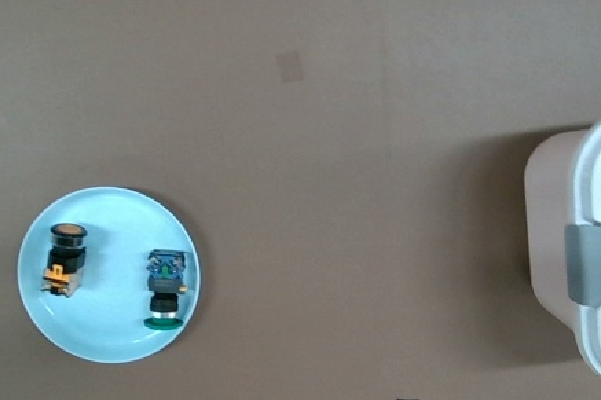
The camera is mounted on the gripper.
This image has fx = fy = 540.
Prompt: what length is the component at (63, 274)
Response: around 7.3 centimetres

Prompt: the component at (63, 274) broader than 8 centimetres
Reply YES or NO.
Response: NO

Prompt: the light blue plate how wide
Response: Best guess: 18.5 centimetres.

